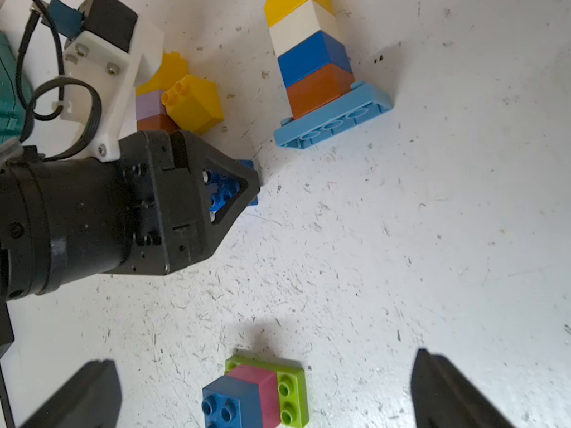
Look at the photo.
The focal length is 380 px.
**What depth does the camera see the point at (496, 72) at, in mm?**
roughly 191 millimetres

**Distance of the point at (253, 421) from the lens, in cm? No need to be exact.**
roughly 24 centimetres

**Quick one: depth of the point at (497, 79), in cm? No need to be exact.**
roughly 19 centimetres

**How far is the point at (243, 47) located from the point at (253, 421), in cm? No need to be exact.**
roughly 24 centimetres

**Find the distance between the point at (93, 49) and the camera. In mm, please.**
roughly 186 millimetres

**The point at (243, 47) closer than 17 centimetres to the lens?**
no

